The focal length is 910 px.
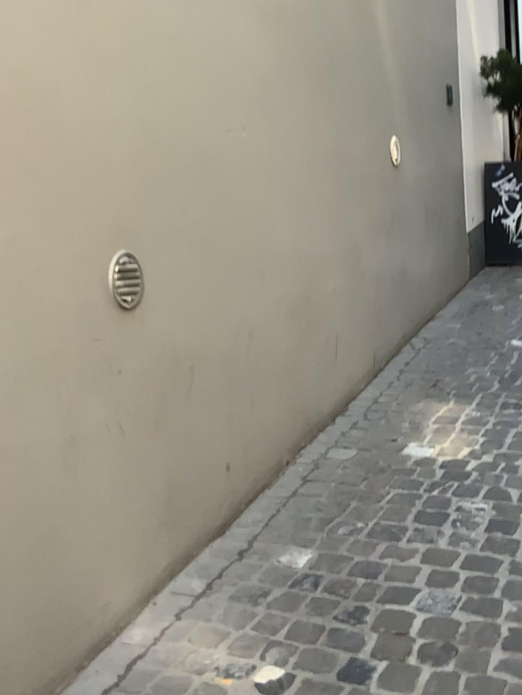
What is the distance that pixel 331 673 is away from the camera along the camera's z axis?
2.08 m

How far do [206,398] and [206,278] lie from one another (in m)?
0.36

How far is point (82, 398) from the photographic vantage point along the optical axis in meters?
2.21

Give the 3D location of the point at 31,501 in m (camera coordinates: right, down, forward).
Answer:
(-0.50, 0.33, 2.04)

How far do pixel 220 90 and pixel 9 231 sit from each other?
112 cm

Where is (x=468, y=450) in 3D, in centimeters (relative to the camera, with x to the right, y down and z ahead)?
(73, 36, 322)

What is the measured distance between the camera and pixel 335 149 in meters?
3.82

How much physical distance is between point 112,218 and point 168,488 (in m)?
0.77

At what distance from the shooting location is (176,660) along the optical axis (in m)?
2.19

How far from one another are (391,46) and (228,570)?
3.04 metres

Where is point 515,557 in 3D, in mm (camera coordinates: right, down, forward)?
(681, 559, 2459)

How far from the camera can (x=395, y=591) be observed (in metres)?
2.37

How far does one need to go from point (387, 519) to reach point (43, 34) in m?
1.68

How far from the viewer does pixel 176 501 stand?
2608 mm

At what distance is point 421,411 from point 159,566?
1.50m

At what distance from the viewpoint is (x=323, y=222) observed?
3686 mm

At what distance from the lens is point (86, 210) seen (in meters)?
2.22

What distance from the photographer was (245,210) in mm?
3011
